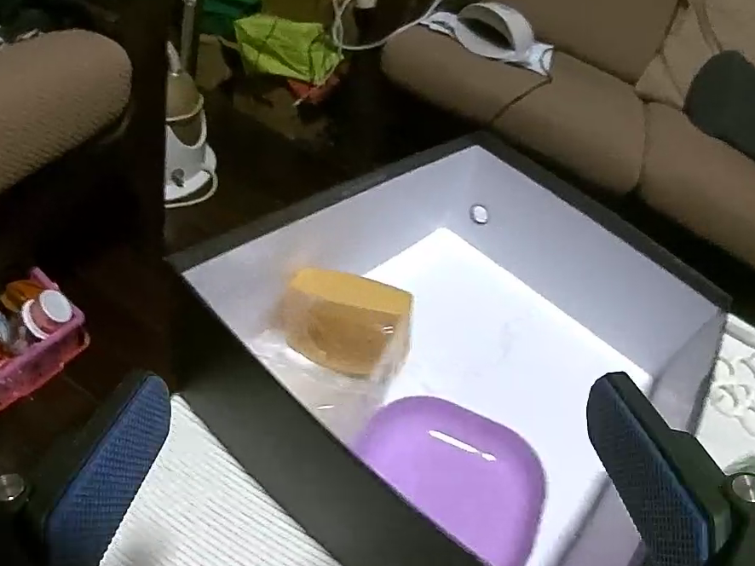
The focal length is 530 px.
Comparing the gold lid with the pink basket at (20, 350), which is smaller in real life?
the gold lid

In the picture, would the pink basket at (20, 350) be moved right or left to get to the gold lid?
right

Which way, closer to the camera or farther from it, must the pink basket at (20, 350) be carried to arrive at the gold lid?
closer

